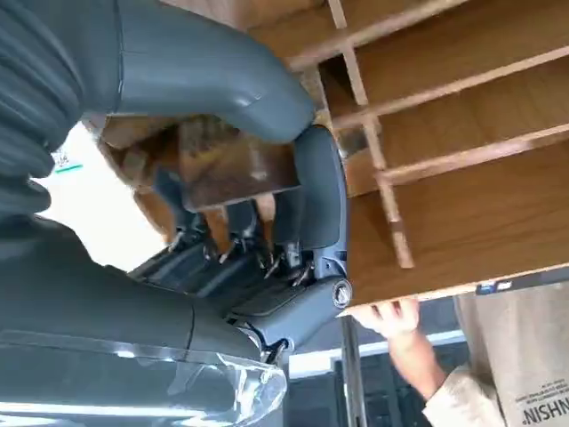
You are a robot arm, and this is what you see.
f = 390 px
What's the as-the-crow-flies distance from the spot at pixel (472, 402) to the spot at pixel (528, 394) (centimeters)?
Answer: 9.4 cm.
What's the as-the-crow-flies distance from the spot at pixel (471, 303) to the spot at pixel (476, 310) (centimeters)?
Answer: 1.7 cm.
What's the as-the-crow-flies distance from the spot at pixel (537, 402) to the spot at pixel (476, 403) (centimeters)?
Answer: 9.6 cm.
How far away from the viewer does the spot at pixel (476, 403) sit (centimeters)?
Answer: 63.0 cm.
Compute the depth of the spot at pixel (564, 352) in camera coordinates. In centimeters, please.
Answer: 61.6 cm.
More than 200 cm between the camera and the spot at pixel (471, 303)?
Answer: No.
